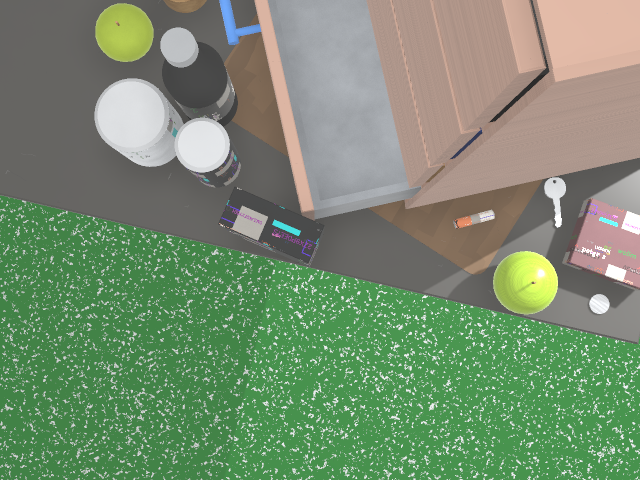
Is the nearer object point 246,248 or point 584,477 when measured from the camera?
point 246,248

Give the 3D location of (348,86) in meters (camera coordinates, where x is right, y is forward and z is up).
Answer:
(0.031, 0.952, 0.169)

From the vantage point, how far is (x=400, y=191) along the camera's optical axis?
2.746ft

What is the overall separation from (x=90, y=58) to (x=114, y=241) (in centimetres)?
95.6

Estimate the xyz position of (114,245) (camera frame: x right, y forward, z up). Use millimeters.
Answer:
(-447, 1875, -12)

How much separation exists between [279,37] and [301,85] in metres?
0.11

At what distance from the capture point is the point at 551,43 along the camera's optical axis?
36.2cm

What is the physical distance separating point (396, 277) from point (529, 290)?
0.478 ft

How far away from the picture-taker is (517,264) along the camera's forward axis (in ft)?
2.94

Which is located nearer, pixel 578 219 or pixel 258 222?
pixel 258 222

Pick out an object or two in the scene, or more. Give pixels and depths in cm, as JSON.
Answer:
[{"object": "can", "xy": [208, 152], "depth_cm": 82.2}, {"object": "key", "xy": [555, 196], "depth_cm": 95.3}]

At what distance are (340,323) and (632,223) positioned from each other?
3.303 ft

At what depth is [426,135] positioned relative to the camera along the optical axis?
2.103ft

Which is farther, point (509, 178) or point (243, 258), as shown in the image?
point (243, 258)

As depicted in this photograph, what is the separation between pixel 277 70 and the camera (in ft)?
2.67

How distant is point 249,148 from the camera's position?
95.8 centimetres

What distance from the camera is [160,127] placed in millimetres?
847

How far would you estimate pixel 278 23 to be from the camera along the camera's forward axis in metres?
0.84
